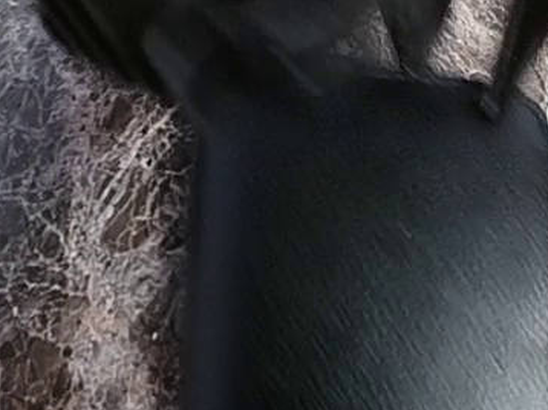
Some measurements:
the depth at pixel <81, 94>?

The depth is 170 mm.

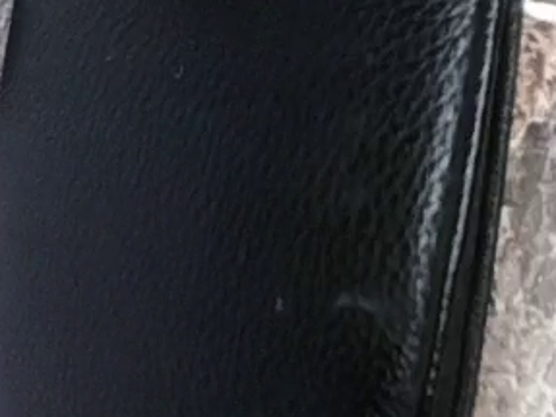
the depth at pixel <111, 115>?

The depth is 116 mm.

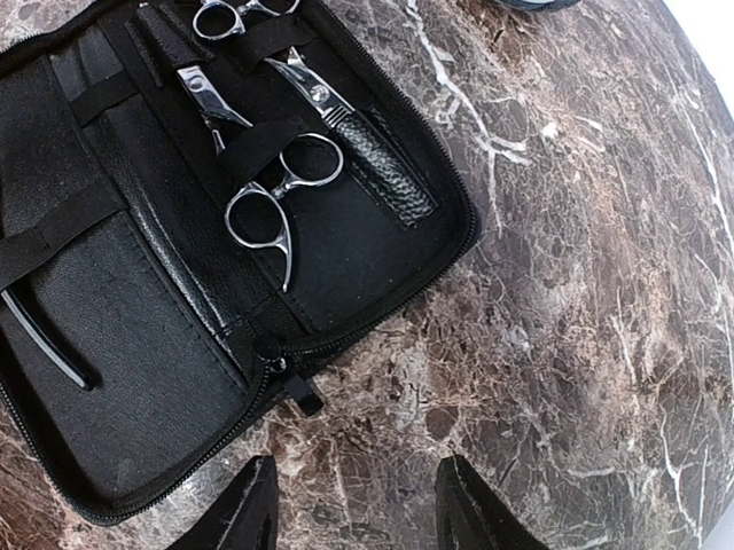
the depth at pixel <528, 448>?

The depth is 172 mm.

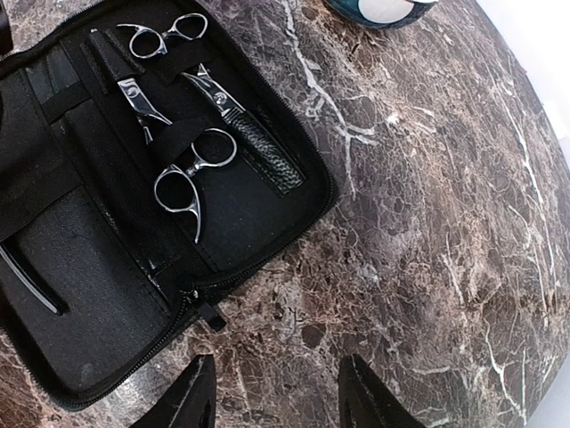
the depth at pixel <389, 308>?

The depth is 193 mm.

